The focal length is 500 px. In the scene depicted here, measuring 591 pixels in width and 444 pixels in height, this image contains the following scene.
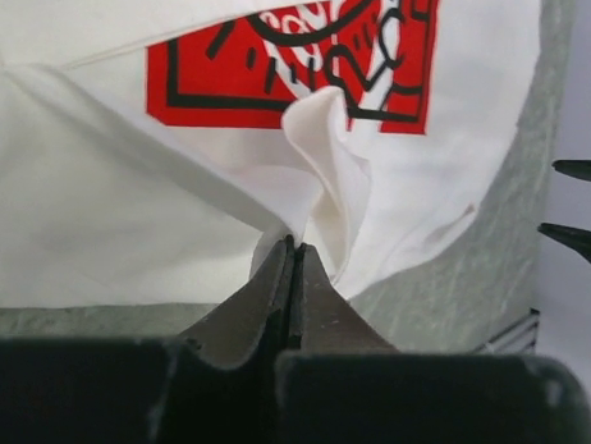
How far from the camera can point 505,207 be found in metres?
0.578

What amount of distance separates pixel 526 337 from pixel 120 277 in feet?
2.153

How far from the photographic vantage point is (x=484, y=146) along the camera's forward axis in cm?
50.5

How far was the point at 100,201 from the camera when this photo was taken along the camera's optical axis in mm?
228

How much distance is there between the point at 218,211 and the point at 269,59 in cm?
9.1

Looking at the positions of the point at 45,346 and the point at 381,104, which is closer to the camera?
the point at 45,346

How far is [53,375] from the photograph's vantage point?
34 millimetres

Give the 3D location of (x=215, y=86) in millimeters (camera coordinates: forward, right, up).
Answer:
(256, -41, 70)

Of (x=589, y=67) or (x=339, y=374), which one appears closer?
(x=339, y=374)

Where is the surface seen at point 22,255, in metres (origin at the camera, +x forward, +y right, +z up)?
(0.209, -0.111, -0.013)

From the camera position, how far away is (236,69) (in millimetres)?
264

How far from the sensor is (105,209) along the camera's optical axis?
23.1 cm

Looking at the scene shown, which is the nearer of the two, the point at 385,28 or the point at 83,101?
the point at 83,101

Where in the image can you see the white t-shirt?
(320, 159)

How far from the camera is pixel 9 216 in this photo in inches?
7.93

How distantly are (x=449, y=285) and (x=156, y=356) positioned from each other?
50.3 centimetres

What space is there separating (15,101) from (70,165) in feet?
0.108

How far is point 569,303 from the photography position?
0.719 metres
